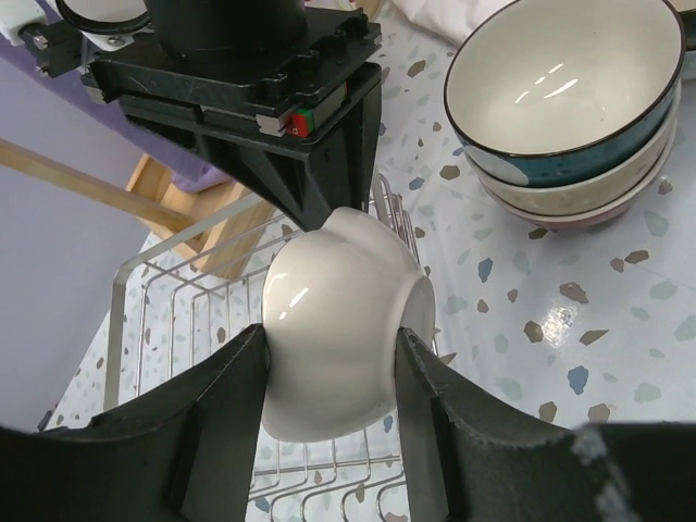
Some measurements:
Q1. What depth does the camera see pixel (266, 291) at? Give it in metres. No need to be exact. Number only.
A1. 0.14

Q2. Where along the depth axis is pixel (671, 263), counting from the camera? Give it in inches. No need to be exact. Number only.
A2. 11

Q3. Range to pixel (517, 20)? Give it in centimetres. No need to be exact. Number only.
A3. 25

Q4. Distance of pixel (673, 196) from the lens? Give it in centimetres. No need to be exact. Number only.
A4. 28

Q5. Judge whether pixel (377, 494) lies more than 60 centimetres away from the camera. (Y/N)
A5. N

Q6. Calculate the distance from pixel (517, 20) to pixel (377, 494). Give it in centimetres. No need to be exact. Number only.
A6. 35

